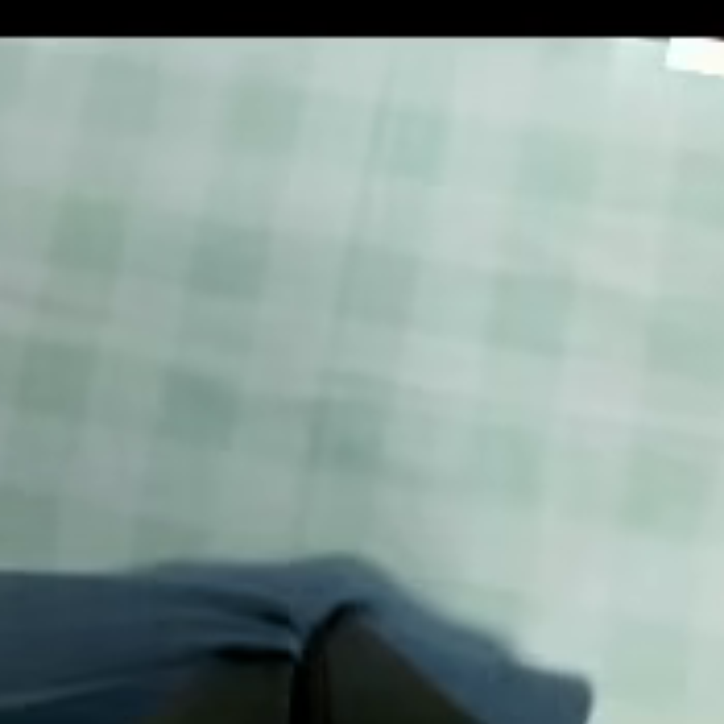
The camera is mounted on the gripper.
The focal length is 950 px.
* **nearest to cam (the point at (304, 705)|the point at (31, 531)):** The point at (304, 705)
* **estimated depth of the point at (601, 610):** 459 millimetres
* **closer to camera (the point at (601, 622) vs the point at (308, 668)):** The point at (308, 668)
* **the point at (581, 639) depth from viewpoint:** 455 millimetres
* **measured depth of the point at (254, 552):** 470 millimetres
